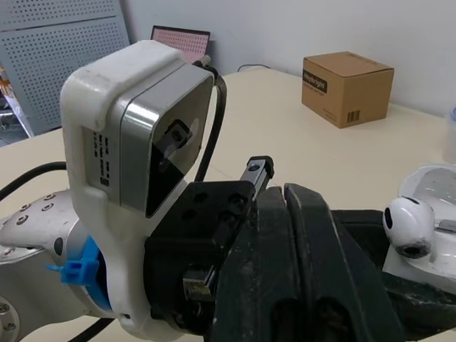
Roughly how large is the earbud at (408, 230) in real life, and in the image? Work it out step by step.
True span ≈ 1.8 cm
Edges: (408, 198), (408, 257)
Apparent span = 257 − 198 = 59 px
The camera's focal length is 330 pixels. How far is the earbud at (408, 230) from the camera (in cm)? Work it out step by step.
Distance = focal length × true span / apparent span = 330 × 1.8 / 59 = 10.1 cm
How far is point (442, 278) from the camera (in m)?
0.097
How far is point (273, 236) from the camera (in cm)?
6.9
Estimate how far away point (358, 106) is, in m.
0.617
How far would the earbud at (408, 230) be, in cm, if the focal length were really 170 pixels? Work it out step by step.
Distance = focal length × true span / apparent span = 170 × 1.8 / 59 = 5.2 cm
